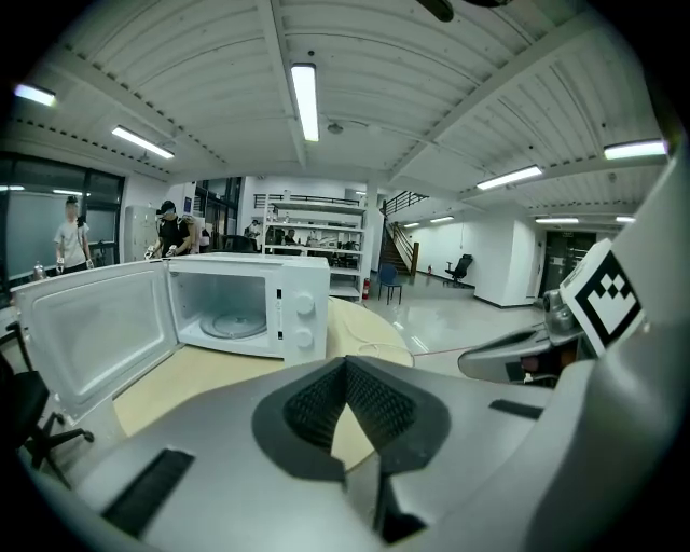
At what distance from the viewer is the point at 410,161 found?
2502mm

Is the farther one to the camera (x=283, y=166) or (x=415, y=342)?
(x=283, y=166)

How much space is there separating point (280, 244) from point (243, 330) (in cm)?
313.5

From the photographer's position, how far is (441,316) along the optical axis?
2.801 metres

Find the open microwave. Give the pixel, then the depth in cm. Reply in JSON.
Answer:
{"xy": [249, 306], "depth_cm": 59.3}

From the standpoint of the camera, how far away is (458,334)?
2.122m

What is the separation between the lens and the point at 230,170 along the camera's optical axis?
290.3 centimetres

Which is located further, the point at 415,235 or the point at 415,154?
the point at 415,235

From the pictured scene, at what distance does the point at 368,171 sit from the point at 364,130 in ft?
4.327

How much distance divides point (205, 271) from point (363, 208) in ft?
10.678

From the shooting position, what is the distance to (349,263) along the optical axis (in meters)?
3.899

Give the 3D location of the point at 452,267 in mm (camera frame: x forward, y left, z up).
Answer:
(4911, -3618, 295)

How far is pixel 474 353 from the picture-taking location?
0.442 ft

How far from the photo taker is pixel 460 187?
328.1cm

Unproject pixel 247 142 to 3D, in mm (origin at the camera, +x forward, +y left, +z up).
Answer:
(2207, 1787, 2458)

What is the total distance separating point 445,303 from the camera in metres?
3.531

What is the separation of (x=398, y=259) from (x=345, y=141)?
3794 millimetres

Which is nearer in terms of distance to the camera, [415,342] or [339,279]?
[415,342]
